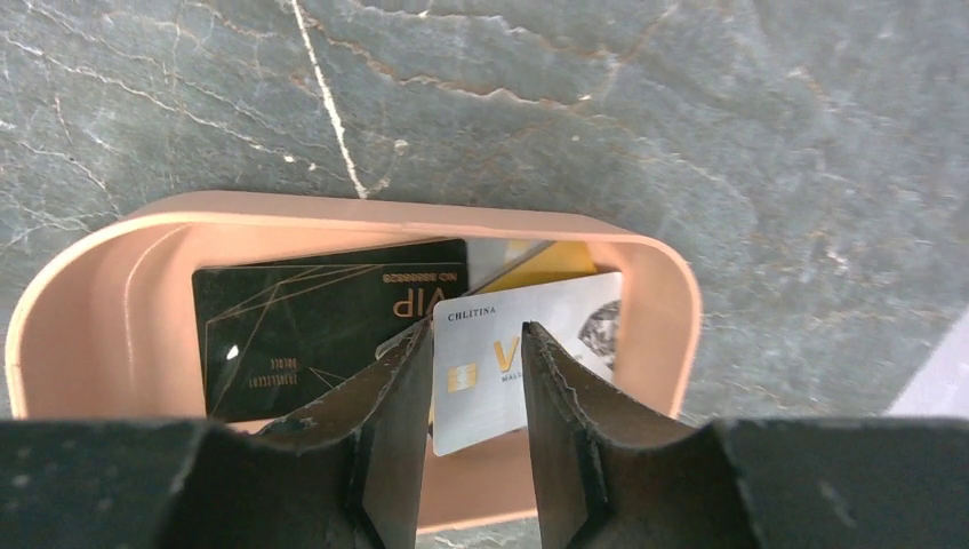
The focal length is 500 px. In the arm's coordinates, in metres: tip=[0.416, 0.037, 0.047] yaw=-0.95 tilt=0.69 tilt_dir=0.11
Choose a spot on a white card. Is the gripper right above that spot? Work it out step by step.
White card: at (480, 378)
Going straight down, the gripper lands at: (456, 310)
Offset right in the picture ≈ 0.009 m
Offset up in the picture ≈ -0.027 m
Picture right, in the arm's axes = (cos(yaw), sin(yaw)) = (cos(-0.95), sin(-0.95)) = (0.582, -0.813)
Picture up, in the arm's axes = (-sin(yaw), cos(yaw)) = (0.813, 0.582)
Move = offset right × picture right + offset up × picture up = 0.009 × (0.582, -0.813) + (-0.027) × (0.813, 0.582) = (-0.017, -0.023) m
Goal = tip + move = (0.416, 0.037) + (-0.017, -0.023) = (0.399, 0.014) m
Distance to move = √((-0.017)² + (-0.023)²) = 0.029 m
Lined up (within 0.02 m)? 0.029 ≥ 0.02, so no
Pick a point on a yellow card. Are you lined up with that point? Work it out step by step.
Yellow card: at (549, 261)
Going straight down, the gripper lands at: (456, 310)
Offset right in the picture ≈ 0.041 m
Offset up in the picture ≈ 0.010 m
Picture right, in the arm's axes = (cos(yaw), sin(yaw)) = (cos(-0.95), sin(-0.95)) = (0.582, -0.813)
Picture up, in the arm's axes = (-sin(yaw), cos(yaw)) = (0.813, 0.582)
Move = offset right × picture right + offset up × picture up = 0.041 × (0.582, -0.813) + 0.010 × (0.813, 0.582) = (0.032, -0.028) m
Goal = tip + move = (0.416, 0.037) + (0.032, -0.028) = (0.448, 0.009) m
Distance to move = √(0.032² + (-0.028)²) = 0.043 m
Lined up (within 0.02 m)? 0.043 ≥ 0.02, so no
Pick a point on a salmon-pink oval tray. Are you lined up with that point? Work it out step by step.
Salmon-pink oval tray: at (91, 297)
Going straight down, the gripper lands at: (456, 310)
Offset right in the picture ≈ -0.103 m
Offset up in the picture ≈ 0.014 m
Picture right, in the arm's axes = (cos(yaw), sin(yaw)) = (cos(-0.95), sin(-0.95)) = (0.582, -0.813)
Picture up, in the arm's axes = (-sin(yaw), cos(yaw)) = (0.813, 0.582)
Move = offset right × picture right + offset up × picture up = -0.103 × (0.582, -0.813) + 0.014 × (0.813, 0.582) = (-0.049, 0.092) m
Goal = tip + move = (0.416, 0.037) + (-0.049, 0.092) = (0.367, 0.129) m
Distance to move = √((-0.049)² + 0.092²) = 0.104 m
Lined up (within 0.02 m)? 0.104 ≥ 0.02, so no
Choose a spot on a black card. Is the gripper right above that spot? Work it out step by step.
Black card: at (320, 320)
Going straight down, the gripper lands at: (456, 310)
Offset right in the picture ≈ -0.043 m
Offset up in the picture ≈ -0.002 m
Picture right, in the arm's axes = (cos(yaw), sin(yaw)) = (cos(-0.95), sin(-0.95)) = (0.582, -0.813)
Picture up, in the arm's axes = (-sin(yaw), cos(yaw)) = (0.813, 0.582)
Move = offset right × picture right + offset up × picture up = -0.043 × (0.582, -0.813) + (-0.002) × (0.813, 0.582) = (-0.027, 0.034) m
Goal = tip + move = (0.416, 0.037) + (-0.027, 0.034) = (0.389, 0.071) m
Distance to move = √((-0.027)² + 0.034²) = 0.043 m
Lined up (within 0.02 m)? 0.043 ≥ 0.02, so no
